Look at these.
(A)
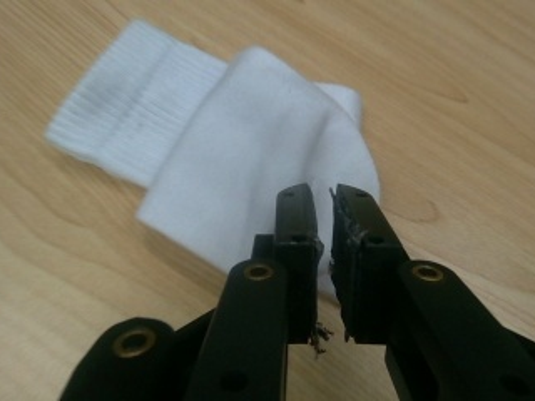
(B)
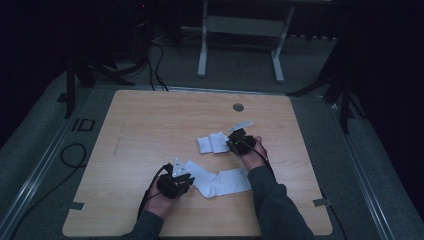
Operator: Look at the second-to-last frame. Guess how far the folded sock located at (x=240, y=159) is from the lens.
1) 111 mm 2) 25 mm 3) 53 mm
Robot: 1)
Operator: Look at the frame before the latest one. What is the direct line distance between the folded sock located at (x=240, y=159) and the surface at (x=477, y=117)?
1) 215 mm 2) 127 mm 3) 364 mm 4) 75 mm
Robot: 2)
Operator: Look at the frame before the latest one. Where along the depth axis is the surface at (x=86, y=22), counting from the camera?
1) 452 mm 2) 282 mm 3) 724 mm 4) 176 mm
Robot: 4)
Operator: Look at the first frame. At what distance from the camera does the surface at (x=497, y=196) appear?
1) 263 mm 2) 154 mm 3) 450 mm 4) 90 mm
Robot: 2)
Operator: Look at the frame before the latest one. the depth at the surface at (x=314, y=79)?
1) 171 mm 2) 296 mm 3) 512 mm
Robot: 1)
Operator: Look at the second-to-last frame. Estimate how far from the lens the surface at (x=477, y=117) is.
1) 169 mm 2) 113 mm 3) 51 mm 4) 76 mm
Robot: 1)
